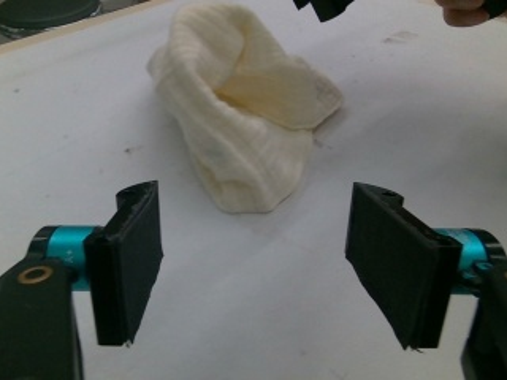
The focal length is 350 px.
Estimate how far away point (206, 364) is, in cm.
15.7
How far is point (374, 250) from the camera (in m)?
0.09
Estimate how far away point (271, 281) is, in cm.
18.7
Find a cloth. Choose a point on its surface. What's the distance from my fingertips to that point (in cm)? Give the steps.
Where the fingertips would meet: pixel (251, 212), depth ≈ 11.4 cm
Cloth: pixel (246, 97), depth ≈ 24.7 cm
Forward = object depth - fingertip depth = 24.7 - 11.4 = 13.3 cm
Right of the fingertips ≈ 0.8 cm
Down from the fingertips ≈ -7.4 cm
Straight-line distance = √(forward² + right² + down²) = √(13.3² + 0.8² + (-7.4)²) = 15.2 cm
